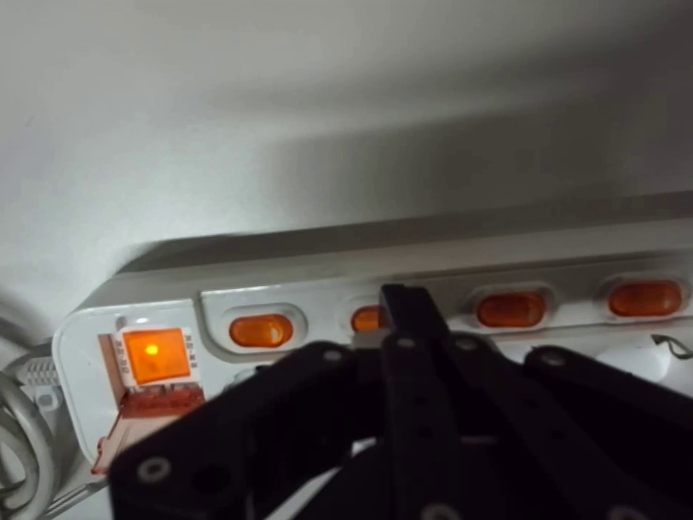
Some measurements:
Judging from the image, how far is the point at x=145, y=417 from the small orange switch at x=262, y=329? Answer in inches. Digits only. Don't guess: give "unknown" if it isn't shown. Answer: 2.2
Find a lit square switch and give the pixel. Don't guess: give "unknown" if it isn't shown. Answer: x=157, y=355
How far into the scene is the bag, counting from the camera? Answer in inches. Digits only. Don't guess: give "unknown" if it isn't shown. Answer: unknown
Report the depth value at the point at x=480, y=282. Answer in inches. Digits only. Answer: 6.9
